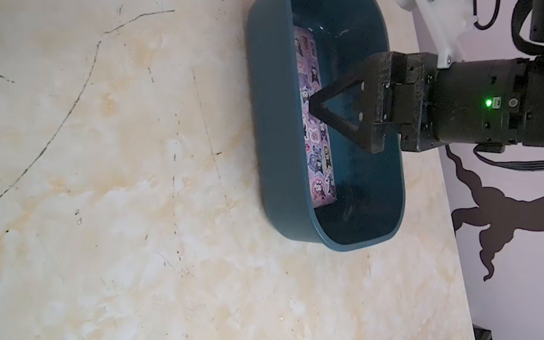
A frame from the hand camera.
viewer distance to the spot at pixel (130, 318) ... 23.3cm
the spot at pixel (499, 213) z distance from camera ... 67.9cm
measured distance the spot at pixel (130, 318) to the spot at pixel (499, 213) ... 67.4cm
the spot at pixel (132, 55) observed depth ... 26.5cm
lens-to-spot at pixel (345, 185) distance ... 42.8cm
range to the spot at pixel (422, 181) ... 59.0cm
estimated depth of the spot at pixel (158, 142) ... 26.9cm
